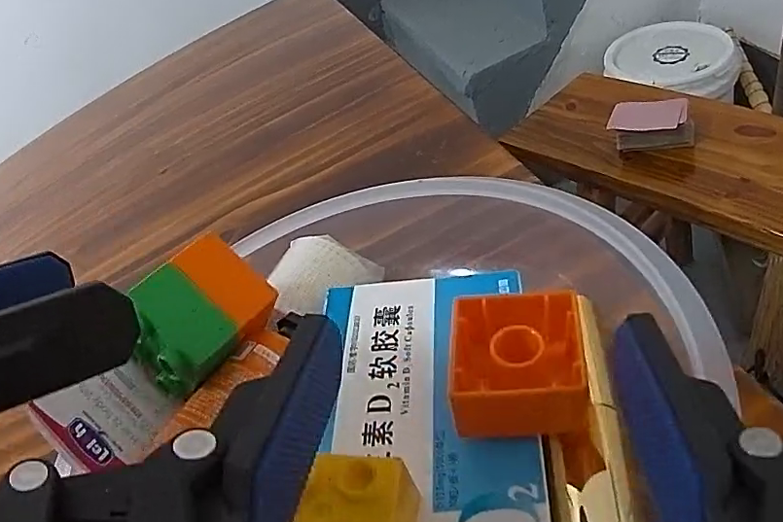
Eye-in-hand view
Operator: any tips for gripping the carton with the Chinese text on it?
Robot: Clear the toy bricks off it first, then grip it lightly by the sides so the cardboard doesn't crush.
Operator: The orange brick @ (517, 366) — depth, in centimetres? Roughly is fine.
Robot: Its depth is about 13 cm.
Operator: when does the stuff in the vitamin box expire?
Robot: Can't tell, no expiry date is readable in the photo.
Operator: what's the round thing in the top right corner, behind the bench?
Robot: A white bucket with a lid
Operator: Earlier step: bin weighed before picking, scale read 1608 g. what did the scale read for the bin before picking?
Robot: It read 1608 g.
